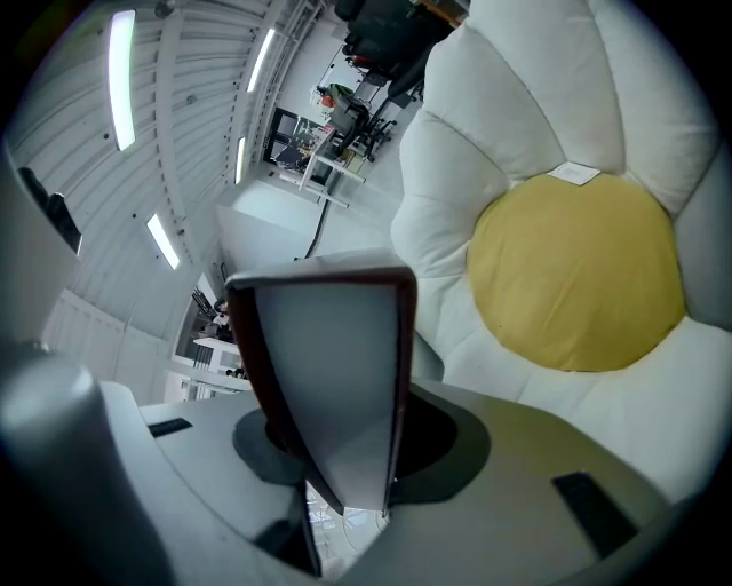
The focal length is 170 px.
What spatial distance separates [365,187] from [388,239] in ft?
4.19

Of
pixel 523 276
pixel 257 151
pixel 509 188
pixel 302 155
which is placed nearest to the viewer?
pixel 523 276

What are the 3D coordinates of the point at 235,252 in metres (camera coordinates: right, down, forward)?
(-3.739, -1.227, 4.262)

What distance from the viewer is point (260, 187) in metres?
3.81

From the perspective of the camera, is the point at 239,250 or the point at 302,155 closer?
the point at 302,155

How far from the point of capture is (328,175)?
4.76m

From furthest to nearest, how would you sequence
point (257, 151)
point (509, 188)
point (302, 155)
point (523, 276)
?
point (257, 151) → point (302, 155) → point (509, 188) → point (523, 276)

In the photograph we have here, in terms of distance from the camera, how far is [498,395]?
0.17m

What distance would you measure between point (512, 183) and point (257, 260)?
5.63 m

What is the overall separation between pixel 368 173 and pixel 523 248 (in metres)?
2.39

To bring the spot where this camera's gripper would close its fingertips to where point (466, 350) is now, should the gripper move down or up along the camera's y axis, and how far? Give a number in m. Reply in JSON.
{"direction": "down", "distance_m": 0.041}

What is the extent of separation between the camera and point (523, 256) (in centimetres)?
20.3

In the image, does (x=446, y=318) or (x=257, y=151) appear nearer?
(x=446, y=318)

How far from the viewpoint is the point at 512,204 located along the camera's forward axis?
0.775 ft

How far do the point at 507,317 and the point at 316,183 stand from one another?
6.05 metres

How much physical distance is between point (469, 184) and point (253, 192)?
17.015 ft

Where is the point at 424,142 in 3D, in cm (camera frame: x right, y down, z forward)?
(12.7, -32.2, 28.7)

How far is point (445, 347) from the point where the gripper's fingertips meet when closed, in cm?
26.3

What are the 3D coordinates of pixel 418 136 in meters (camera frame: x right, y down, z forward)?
(0.116, -0.346, 0.294)

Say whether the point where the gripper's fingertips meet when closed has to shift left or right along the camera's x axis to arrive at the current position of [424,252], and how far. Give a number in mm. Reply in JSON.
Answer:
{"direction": "right", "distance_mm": 133}

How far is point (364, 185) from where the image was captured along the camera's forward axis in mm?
2020

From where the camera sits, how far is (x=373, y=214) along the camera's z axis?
1.51 m

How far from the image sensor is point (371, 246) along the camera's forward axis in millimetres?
1378

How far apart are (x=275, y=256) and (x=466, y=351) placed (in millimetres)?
5257

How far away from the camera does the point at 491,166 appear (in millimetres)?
251

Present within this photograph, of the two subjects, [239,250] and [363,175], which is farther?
[239,250]

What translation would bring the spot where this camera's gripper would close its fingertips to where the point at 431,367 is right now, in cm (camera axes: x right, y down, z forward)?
(17.2, 12.8, 29.0)
